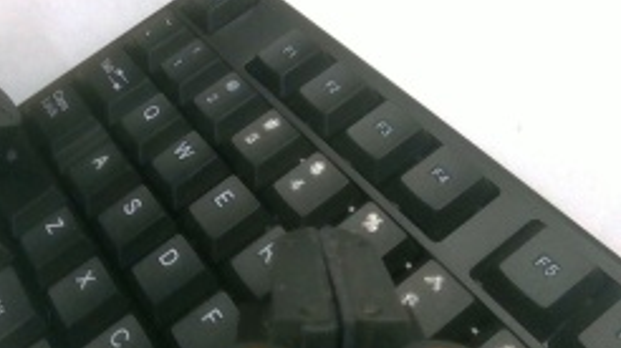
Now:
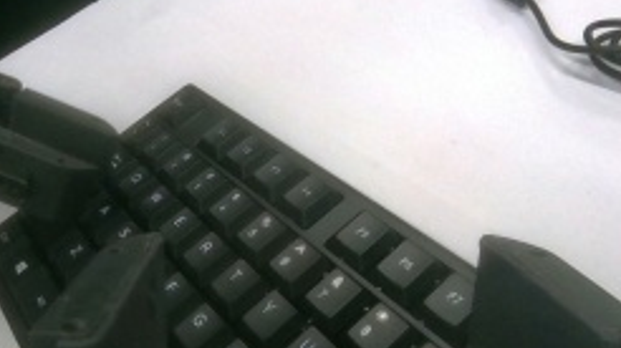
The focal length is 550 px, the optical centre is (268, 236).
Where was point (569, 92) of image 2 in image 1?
out of view
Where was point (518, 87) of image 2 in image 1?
out of view
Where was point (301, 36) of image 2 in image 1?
out of view
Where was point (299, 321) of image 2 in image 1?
out of view
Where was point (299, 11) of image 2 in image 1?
out of view
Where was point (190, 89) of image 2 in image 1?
out of view
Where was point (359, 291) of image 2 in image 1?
out of view
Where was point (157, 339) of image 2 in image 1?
on the gripper
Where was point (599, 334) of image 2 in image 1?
on the gripper
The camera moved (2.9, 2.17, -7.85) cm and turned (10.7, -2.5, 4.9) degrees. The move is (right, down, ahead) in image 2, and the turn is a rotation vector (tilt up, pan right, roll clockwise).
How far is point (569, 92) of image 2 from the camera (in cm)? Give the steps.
In image 1: out of view, so can't triangulate
Depth by eye ≈ 22.6 cm
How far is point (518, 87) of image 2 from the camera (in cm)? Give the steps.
In image 1: out of view, so can't triangulate
Depth by eye ≈ 23.7 cm
